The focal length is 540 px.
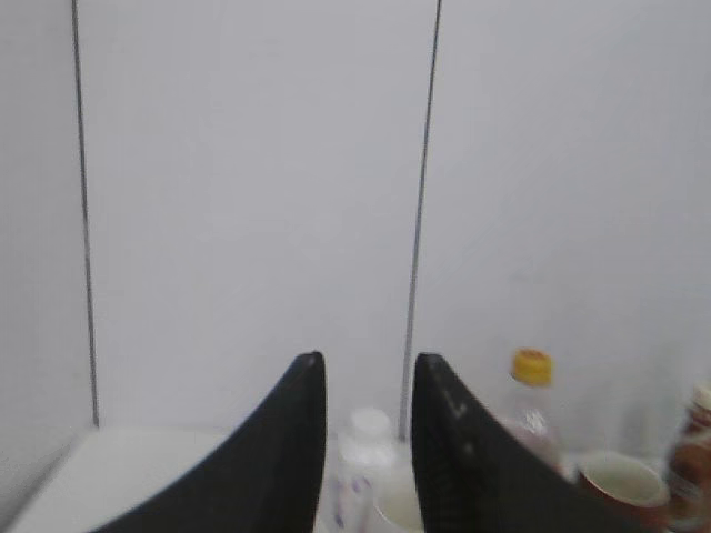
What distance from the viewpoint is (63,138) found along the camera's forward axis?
60.5 centimetres

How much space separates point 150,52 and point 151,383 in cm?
40.0

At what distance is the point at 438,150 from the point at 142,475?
500 millimetres

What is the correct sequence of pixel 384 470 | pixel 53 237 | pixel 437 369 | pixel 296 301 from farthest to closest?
1. pixel 296 301
2. pixel 53 237
3. pixel 384 470
4. pixel 437 369

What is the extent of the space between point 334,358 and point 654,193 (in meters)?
0.43

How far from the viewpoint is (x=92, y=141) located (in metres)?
0.64

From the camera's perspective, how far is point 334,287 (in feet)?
2.21

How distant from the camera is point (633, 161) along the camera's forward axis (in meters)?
0.64

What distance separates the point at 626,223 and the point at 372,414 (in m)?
0.38

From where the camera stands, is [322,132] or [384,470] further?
[322,132]

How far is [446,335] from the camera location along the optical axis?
689 mm

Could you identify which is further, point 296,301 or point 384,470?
point 296,301

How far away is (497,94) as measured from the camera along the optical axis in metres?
0.62

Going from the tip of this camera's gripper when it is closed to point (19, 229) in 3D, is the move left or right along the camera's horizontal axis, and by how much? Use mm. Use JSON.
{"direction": "left", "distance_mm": 333}

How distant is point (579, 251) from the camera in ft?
2.18

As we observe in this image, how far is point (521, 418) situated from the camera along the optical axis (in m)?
0.44

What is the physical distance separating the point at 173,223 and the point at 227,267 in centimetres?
8.1

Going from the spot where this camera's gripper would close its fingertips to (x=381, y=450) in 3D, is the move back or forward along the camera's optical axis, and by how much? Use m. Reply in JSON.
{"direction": "forward", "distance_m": 0.410}

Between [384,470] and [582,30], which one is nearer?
[384,470]

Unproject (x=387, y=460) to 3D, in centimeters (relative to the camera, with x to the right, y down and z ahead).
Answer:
(3.0, 20.4, 52.7)

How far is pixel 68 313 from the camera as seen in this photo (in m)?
0.63

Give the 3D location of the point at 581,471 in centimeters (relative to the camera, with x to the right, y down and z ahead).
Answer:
(22.5, 22.3, 55.0)

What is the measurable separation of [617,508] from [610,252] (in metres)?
0.29

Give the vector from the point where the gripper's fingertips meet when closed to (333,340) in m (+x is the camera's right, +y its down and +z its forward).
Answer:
(-0.031, 0.082, 0.568)

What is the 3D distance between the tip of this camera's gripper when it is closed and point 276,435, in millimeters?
40

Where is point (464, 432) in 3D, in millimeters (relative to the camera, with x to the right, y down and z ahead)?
(17, 29, 85)

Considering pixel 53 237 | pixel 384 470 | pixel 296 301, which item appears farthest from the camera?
pixel 296 301
